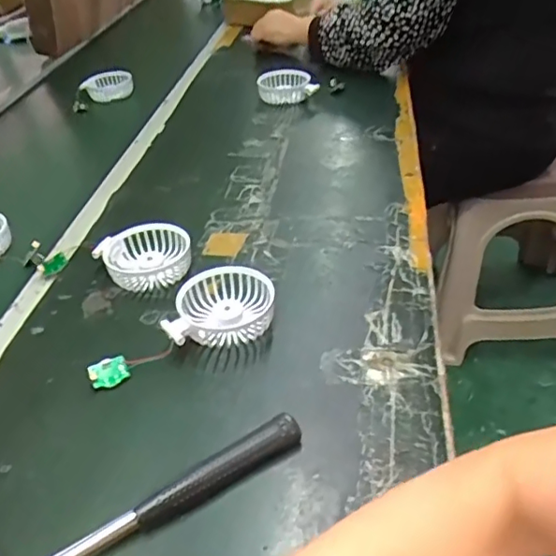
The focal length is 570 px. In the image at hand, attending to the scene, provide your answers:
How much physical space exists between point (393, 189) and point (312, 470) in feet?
1.34

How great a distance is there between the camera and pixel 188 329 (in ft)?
1.66

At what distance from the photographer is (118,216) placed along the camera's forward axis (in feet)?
2.32

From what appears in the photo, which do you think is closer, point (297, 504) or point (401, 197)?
point (297, 504)

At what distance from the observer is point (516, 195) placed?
3.791 ft

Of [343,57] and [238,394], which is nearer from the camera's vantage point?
[238,394]

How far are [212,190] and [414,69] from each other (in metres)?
0.51

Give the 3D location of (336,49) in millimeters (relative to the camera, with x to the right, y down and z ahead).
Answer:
(107, -419, 1047)

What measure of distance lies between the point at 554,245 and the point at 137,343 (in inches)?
50.18

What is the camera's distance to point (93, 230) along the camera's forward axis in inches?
27.10

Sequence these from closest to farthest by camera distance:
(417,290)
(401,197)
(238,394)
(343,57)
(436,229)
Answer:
(238,394), (417,290), (401,197), (343,57), (436,229)

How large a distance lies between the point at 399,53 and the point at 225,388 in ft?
2.50

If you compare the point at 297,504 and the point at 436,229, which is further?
the point at 436,229

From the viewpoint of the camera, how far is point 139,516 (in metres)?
0.39

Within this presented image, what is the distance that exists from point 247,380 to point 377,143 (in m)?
0.47

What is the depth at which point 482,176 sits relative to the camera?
1.29 m

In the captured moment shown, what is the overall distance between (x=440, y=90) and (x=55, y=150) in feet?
3.79

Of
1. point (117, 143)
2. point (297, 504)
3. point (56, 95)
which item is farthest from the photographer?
point (56, 95)

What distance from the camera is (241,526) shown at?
1.271 feet

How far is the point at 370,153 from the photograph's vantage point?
81.3 centimetres

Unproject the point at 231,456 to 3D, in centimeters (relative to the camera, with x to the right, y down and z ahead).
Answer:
(-3.4, 12.9, 41.4)

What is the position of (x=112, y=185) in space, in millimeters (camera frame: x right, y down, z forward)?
(-221, -123, 766)

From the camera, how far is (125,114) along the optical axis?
1.16m
